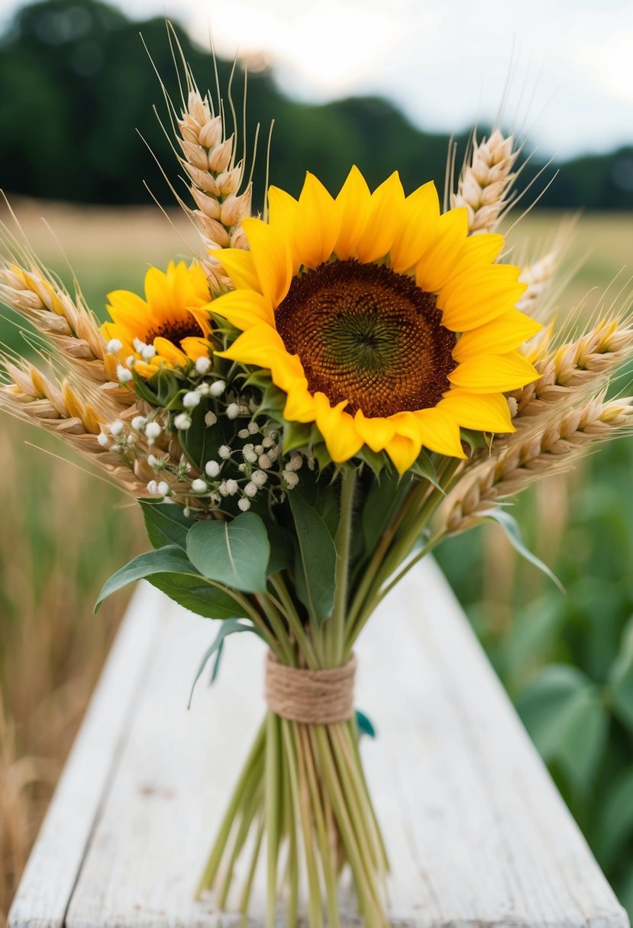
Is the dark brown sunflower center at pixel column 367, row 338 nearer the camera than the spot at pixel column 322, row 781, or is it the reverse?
Going with the dark brown sunflower center at pixel column 367, row 338.

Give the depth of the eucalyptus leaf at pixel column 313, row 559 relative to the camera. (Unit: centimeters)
Estimated at 55.1 cm.

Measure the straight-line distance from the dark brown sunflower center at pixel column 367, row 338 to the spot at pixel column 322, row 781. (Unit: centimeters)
It's about 23.0 cm.

